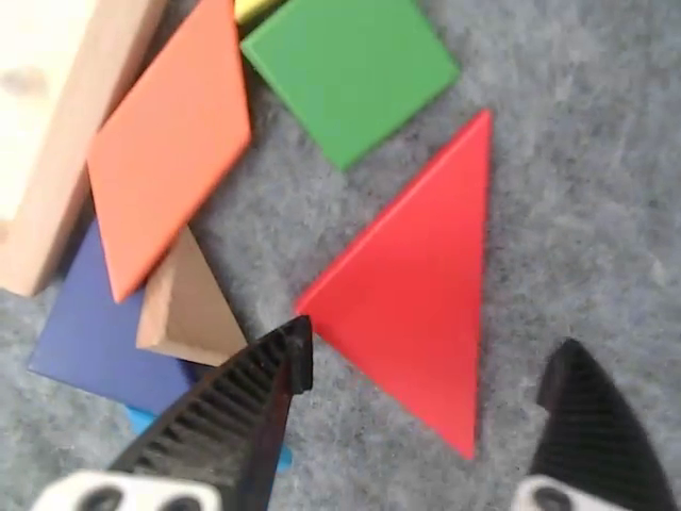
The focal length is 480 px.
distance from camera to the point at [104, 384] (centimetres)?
The point at [104, 384] sits about 12.4cm away.
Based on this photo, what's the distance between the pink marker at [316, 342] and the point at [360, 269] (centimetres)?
I can't spot any pink marker.
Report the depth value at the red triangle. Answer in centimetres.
Estimated at 12.4cm.
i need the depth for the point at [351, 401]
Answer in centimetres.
It's roughly 14.0cm from the lens.
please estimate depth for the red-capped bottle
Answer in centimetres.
I don't see the red-capped bottle anywhere in the frame.
